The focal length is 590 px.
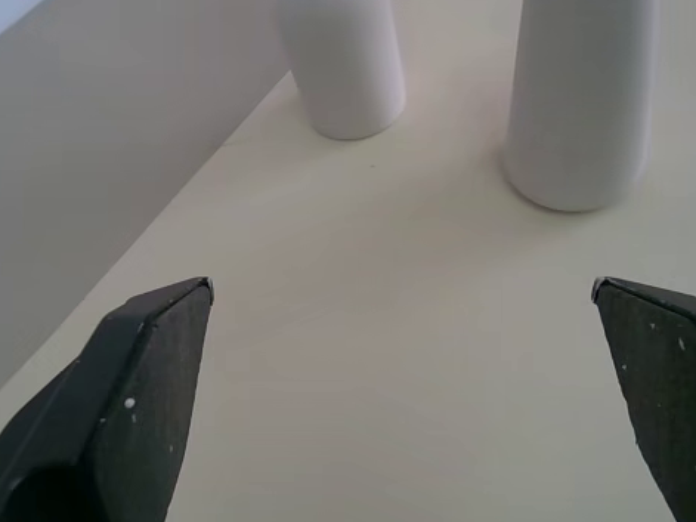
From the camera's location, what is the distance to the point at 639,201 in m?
0.33

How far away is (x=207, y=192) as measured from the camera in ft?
1.39

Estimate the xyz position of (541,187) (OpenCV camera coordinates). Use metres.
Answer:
(0.110, -0.042, 0.331)

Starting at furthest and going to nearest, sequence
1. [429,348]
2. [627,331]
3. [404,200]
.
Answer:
1. [404,200]
2. [429,348]
3. [627,331]

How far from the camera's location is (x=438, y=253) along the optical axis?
13.59 inches

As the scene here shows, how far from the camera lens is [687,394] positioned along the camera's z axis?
0.08m

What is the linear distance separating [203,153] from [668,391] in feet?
1.35

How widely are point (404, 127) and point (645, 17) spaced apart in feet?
0.60

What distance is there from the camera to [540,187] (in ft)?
1.09

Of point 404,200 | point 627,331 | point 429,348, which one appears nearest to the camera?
point 627,331

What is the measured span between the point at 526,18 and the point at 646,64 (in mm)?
61

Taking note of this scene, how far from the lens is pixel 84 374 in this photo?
6.6 cm

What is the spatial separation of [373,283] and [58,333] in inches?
8.30

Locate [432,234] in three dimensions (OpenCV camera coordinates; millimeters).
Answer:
(51, -16, 355)

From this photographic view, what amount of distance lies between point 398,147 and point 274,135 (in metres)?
0.10

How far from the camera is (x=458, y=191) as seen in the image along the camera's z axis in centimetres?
36.9

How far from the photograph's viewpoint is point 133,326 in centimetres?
7.4

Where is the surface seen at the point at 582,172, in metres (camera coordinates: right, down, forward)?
(0.125, -0.047, 0.311)

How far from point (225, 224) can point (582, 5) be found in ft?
0.84

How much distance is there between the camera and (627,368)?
9.4cm

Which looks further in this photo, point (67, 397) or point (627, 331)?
point (627, 331)

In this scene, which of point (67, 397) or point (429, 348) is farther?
point (429, 348)

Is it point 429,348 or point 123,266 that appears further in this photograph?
point 123,266
